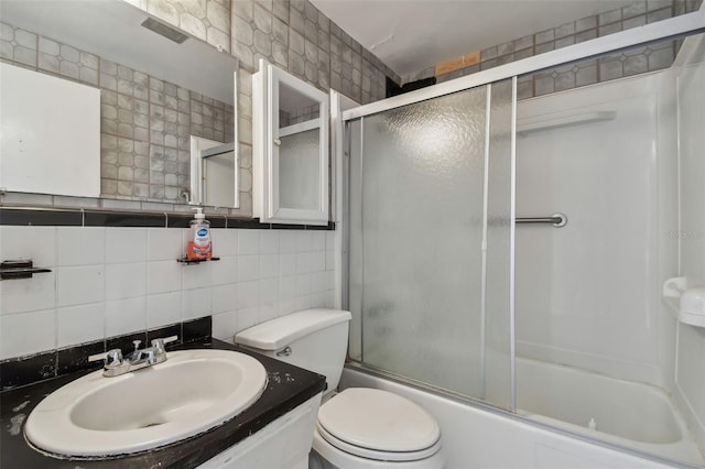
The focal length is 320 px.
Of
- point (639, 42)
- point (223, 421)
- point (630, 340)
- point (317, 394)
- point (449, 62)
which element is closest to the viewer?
point (223, 421)

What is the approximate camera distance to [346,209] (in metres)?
1.69

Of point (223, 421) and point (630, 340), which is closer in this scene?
point (223, 421)

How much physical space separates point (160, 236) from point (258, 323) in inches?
19.8

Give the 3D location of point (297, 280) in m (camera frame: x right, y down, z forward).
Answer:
(-0.25, 0.21, 1.46)

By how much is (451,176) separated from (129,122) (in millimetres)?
1130

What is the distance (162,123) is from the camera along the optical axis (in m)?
0.98

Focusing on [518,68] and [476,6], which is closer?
[518,68]

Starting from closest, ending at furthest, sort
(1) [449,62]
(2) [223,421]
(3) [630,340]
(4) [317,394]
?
(2) [223,421]
(4) [317,394]
(3) [630,340]
(1) [449,62]

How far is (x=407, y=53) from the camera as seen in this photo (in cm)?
201

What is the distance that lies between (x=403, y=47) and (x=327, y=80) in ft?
2.04

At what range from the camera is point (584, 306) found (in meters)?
1.67

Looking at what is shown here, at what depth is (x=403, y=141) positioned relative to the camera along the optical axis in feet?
4.89

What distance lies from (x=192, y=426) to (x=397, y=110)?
4.64ft

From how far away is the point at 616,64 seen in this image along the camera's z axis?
1.62 meters

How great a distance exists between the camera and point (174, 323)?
3.24 feet

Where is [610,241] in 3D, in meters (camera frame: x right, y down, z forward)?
(1.30, 0.04, 1.61)

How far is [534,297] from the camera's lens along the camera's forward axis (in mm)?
1790

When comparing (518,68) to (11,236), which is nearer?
(11,236)

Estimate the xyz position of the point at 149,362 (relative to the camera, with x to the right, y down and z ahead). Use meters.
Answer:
(-0.52, 0.33, 0.81)

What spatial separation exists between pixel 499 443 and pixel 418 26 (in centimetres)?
200

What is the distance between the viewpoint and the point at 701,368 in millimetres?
1116

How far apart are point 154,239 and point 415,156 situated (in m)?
1.07
